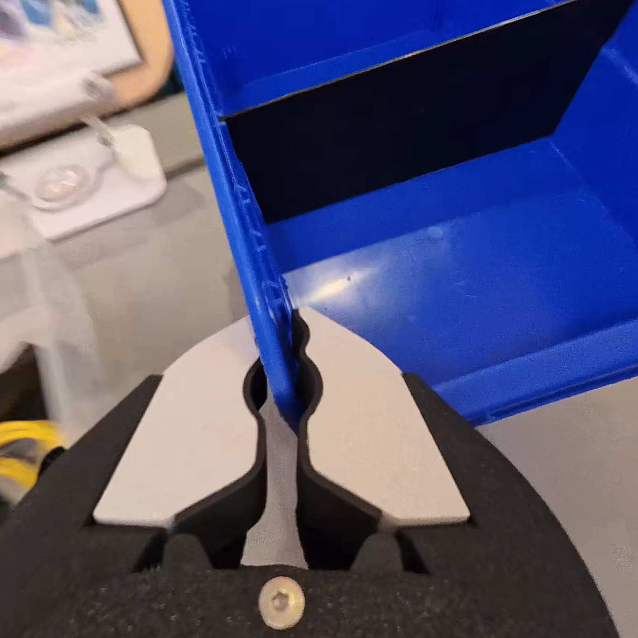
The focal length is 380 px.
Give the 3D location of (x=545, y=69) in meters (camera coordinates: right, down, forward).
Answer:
(0.109, -0.121, 0.204)

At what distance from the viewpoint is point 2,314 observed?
0.334 metres

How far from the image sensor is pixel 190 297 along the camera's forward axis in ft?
1.107

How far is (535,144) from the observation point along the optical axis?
0.245m

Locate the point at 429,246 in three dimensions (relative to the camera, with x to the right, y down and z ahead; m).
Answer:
(0.060, -0.039, 0.221)

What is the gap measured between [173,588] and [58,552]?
0.022 metres

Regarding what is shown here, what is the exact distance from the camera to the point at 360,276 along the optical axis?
0.215 meters

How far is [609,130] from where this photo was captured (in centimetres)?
21.5

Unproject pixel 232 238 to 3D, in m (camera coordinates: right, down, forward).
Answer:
(-0.027, -0.023, 0.112)

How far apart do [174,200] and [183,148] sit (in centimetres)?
9.4

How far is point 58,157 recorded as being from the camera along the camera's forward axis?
46.9 centimetres

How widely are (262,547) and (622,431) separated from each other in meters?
0.239

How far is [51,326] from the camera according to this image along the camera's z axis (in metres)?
0.224

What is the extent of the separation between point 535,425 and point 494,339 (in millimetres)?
100

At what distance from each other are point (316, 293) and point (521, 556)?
16.5 cm

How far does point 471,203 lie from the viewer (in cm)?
23.1

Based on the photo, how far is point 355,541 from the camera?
68 millimetres
